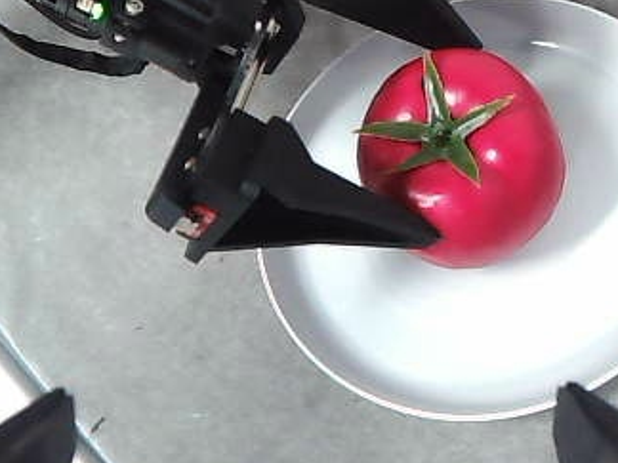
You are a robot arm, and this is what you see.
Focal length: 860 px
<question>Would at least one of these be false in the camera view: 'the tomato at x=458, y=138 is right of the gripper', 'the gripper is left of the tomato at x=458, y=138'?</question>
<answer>No</answer>
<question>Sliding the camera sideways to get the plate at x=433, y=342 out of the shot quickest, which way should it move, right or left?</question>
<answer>Left</answer>
